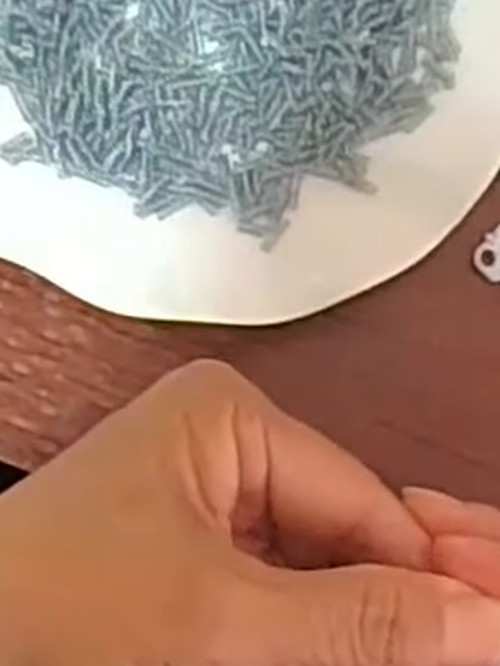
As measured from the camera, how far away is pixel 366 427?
35.4 cm

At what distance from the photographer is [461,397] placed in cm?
35.7

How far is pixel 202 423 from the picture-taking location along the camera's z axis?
0.235m

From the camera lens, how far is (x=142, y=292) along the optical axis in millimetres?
343

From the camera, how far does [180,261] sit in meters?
0.348

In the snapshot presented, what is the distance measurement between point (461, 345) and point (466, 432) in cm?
2.6

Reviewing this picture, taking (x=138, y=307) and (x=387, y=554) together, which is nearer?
(x=387, y=554)

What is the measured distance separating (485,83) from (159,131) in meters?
0.099

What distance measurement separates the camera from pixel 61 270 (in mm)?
341

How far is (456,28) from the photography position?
0.363m

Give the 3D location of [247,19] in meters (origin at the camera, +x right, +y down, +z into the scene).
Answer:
(-0.001, -0.094, 0.366)

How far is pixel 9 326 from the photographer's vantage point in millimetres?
359

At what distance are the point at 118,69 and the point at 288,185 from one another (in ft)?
0.201

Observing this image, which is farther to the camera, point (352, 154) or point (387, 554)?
point (352, 154)

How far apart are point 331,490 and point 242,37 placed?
0.175 meters

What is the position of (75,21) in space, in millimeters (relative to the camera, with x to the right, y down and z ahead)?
(-52, -92, 361)

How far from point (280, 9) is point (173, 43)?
0.112ft

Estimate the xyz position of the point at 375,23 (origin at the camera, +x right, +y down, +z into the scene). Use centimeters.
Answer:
(3.8, -9.3, 36.4)

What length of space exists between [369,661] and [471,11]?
0.726 ft

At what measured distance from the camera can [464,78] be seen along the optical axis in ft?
1.182
